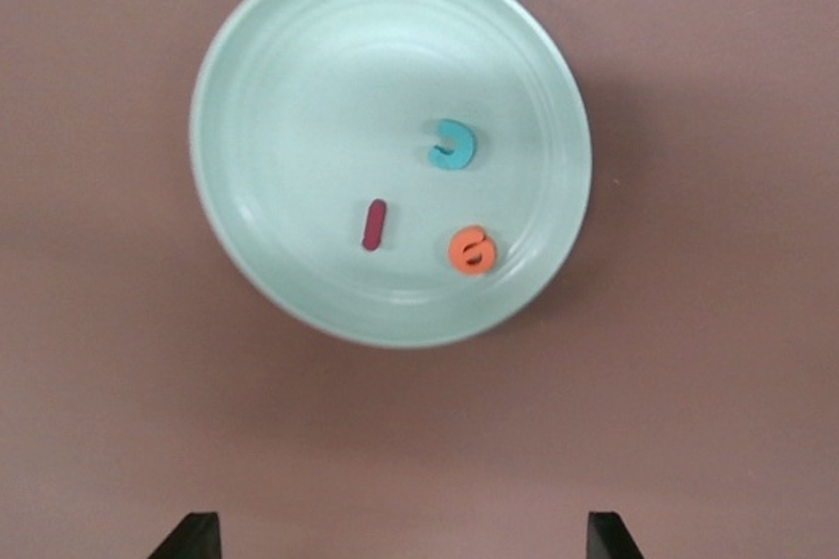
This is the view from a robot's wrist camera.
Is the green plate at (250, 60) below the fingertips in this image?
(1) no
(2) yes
1
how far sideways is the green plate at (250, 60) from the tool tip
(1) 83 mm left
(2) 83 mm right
1
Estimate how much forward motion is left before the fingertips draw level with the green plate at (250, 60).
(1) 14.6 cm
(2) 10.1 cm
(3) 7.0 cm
1
